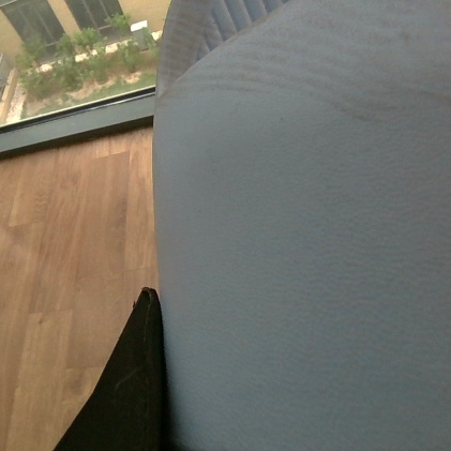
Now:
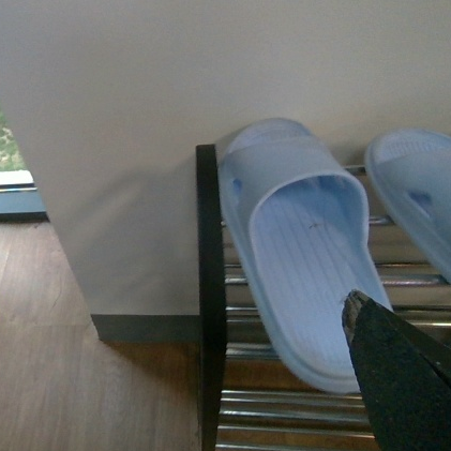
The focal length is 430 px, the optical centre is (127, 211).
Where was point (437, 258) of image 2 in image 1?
out of view
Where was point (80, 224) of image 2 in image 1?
hidden
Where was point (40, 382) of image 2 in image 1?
hidden
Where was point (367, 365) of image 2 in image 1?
on the gripper
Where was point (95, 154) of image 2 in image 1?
hidden
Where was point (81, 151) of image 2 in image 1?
hidden
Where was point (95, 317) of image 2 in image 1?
hidden
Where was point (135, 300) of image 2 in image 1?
hidden
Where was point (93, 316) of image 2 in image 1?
hidden
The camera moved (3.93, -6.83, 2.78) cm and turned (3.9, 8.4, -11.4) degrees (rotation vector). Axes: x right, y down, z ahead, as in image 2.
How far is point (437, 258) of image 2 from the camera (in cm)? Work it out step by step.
Same point in image 1: out of view, so can't triangulate
Depth: about 32.9 cm
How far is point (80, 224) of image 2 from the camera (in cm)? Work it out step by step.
Same point in image 1: hidden, so can't triangulate
Depth: about 56.0 cm
